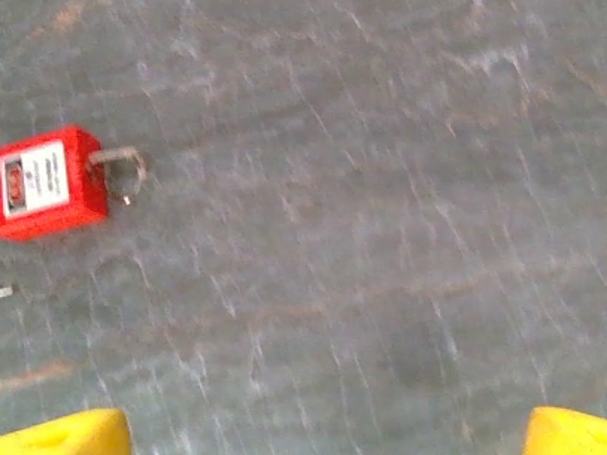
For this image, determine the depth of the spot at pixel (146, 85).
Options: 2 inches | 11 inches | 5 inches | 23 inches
11 inches
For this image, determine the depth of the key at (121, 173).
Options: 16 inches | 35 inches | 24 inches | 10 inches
10 inches
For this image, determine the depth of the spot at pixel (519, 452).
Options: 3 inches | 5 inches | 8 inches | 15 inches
8 inches
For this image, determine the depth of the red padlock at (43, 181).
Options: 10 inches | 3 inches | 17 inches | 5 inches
10 inches
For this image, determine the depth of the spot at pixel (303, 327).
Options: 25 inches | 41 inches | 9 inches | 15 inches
9 inches
